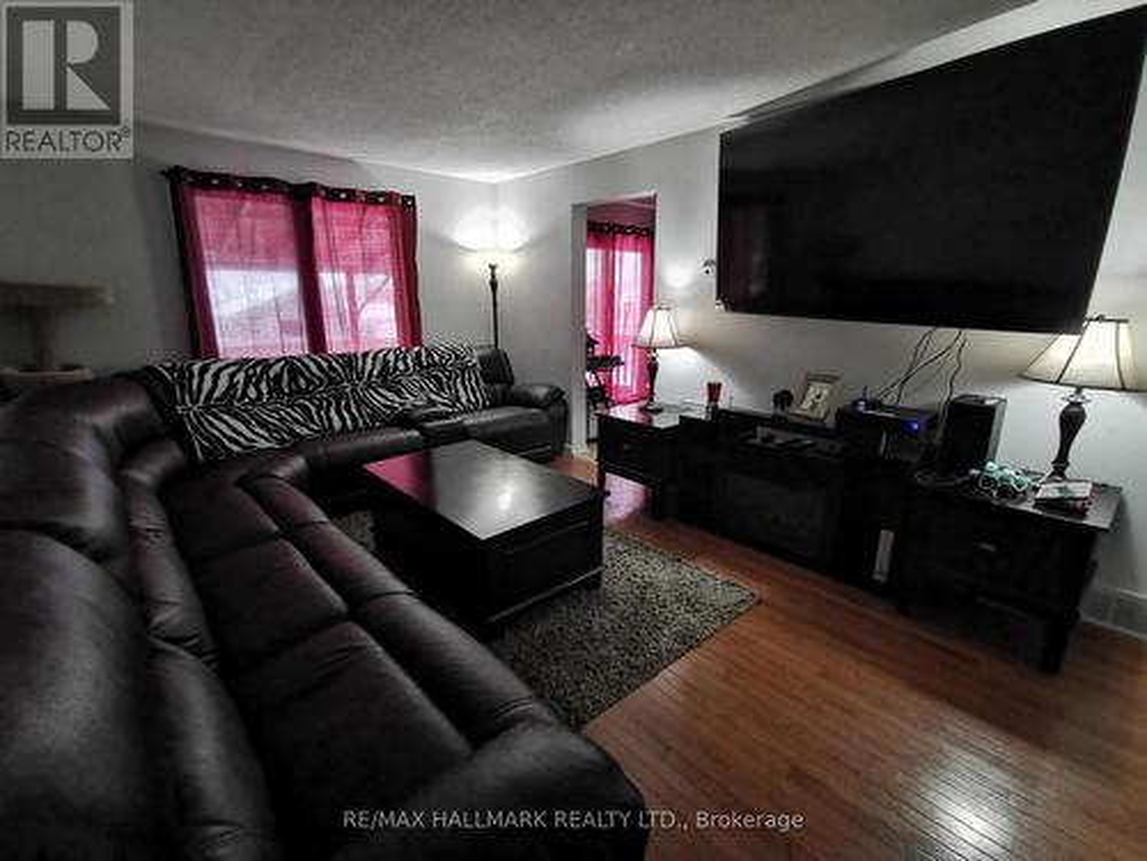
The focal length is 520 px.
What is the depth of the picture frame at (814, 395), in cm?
259.8
